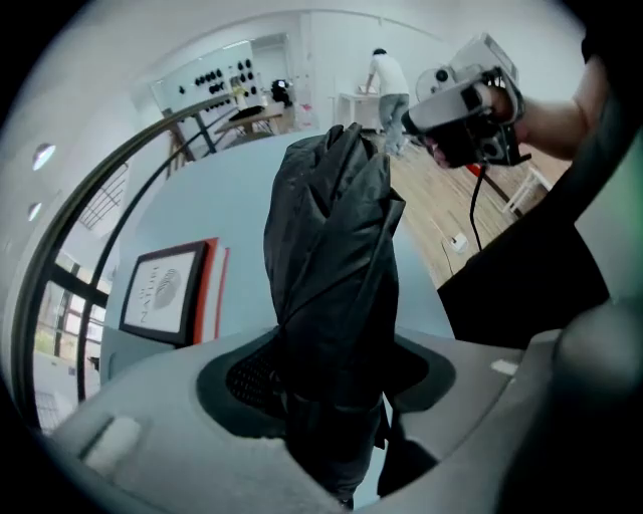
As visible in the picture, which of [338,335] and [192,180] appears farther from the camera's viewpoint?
[192,180]

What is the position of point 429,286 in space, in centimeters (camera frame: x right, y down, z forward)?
(16.6, 5.3, 20.8)

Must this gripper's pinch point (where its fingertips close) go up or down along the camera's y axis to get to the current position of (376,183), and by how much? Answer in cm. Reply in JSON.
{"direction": "up", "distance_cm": 9.2}

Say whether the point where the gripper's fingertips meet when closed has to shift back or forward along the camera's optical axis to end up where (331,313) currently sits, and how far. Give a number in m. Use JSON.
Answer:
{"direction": "back", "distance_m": 0.034}

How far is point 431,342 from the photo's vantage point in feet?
0.225

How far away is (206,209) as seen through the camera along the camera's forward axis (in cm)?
32.9

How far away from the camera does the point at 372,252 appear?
2.90 inches

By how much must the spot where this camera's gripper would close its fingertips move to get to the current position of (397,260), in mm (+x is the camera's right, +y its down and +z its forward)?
(112, -41, 123)

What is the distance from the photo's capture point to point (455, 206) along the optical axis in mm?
1457

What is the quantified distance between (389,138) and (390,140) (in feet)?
0.109

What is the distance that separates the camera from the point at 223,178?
406 millimetres

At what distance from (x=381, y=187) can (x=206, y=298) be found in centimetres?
24.4

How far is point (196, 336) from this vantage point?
0.474 feet

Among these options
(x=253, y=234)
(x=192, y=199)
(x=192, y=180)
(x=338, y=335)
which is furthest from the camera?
(x=192, y=180)

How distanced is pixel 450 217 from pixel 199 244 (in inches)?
79.48

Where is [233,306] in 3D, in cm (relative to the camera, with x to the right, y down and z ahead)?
(-13.6, 8.1, 20.2)

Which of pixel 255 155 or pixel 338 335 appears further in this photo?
pixel 255 155

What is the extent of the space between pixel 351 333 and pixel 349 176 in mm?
87

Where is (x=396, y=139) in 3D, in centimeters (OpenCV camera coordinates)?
(103.7, -163.5, 174.5)

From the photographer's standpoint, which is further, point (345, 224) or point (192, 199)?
point (192, 199)

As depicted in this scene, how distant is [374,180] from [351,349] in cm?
9.5

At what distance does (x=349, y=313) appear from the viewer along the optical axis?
74 millimetres

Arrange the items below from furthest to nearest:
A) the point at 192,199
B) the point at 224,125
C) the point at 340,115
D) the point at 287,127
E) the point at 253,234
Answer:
the point at 287,127 > the point at 340,115 > the point at 224,125 > the point at 192,199 > the point at 253,234

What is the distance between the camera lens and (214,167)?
0.466m

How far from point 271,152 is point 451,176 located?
2691mm

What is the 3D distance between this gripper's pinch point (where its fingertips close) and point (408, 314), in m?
0.140

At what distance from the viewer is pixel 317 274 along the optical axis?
7.8cm
